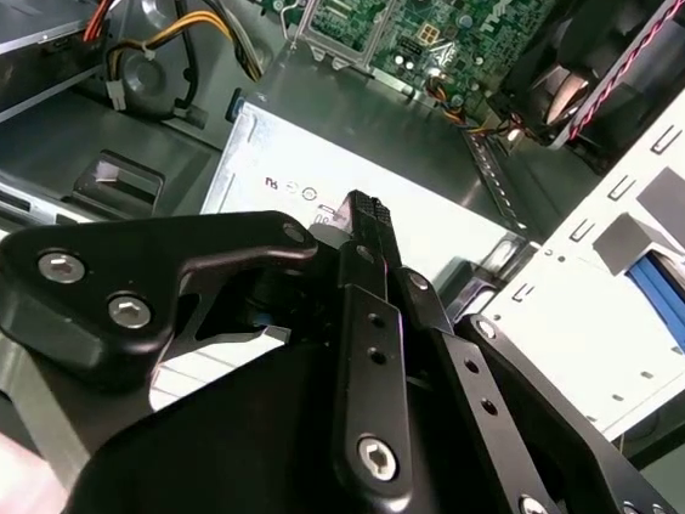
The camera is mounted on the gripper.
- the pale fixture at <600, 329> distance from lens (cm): 46.0
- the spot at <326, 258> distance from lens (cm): 11.8
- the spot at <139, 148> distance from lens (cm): 31.3
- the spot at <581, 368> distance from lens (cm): 49.0
